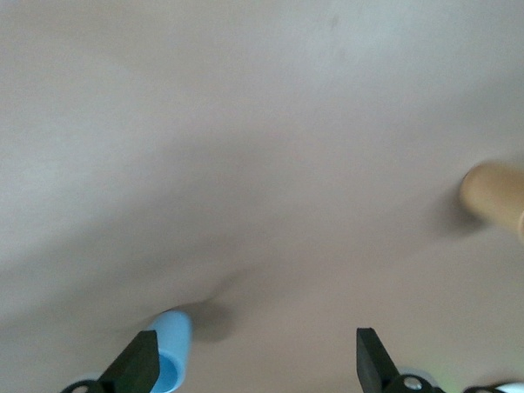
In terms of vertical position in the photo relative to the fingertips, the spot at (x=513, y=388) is further down.
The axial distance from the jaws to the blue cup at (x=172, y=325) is 13 inches.
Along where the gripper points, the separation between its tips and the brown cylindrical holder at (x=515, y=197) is 9 inches.
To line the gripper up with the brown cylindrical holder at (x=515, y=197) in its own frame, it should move 11 inches to the right and 2 inches up.
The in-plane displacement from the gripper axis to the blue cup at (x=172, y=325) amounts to 6 inches to the left and 6 inches down.
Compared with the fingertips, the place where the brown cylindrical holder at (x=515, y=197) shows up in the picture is higher.
